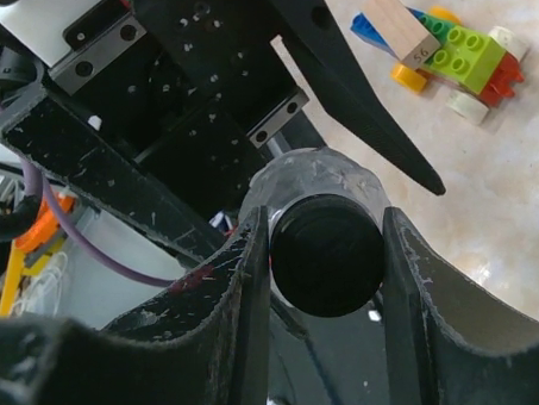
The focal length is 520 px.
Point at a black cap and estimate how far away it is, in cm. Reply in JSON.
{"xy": [327, 260], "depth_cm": 10.3}
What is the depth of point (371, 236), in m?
0.125
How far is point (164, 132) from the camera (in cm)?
20.5
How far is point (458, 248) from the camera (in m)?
0.325
